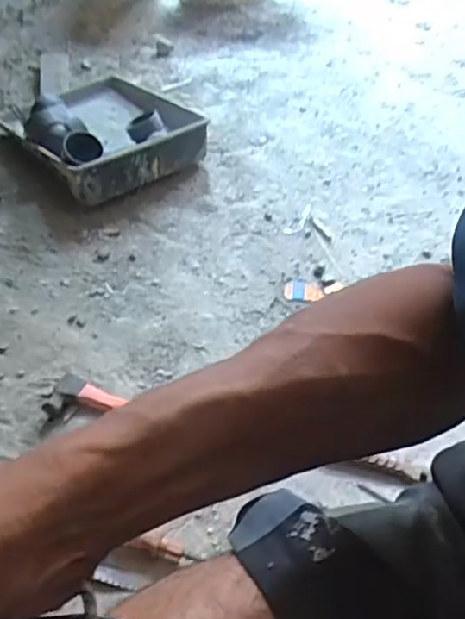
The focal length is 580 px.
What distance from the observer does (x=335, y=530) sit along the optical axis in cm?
31.9

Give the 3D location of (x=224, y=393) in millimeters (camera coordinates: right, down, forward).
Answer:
(-3, 34, 237)

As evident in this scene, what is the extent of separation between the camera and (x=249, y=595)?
29.3cm

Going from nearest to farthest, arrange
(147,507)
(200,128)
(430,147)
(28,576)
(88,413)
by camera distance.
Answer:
(28,576)
(147,507)
(88,413)
(200,128)
(430,147)

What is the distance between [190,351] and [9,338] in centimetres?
24.6

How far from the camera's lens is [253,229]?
0.963m

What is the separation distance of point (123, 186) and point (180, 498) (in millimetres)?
809

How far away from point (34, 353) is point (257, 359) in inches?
23.01

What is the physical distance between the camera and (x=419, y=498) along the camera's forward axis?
361 mm

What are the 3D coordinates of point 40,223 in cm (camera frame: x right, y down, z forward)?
(-31.0, -13.9, 93.8)

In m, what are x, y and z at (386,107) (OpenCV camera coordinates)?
(0.334, -0.441, 1.253)

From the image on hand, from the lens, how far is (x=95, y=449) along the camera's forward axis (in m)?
0.206

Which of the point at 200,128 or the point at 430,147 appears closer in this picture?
the point at 200,128

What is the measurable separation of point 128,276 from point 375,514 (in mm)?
607

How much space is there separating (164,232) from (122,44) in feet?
2.319

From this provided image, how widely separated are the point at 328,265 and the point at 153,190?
333mm

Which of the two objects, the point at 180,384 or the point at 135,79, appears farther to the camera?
the point at 135,79

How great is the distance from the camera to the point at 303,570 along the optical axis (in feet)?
0.999

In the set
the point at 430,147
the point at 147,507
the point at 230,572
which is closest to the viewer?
the point at 147,507

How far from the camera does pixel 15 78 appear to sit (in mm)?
1264

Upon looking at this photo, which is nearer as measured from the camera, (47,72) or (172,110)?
(172,110)

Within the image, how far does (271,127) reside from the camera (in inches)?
46.25

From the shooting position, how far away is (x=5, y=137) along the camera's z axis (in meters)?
1.091
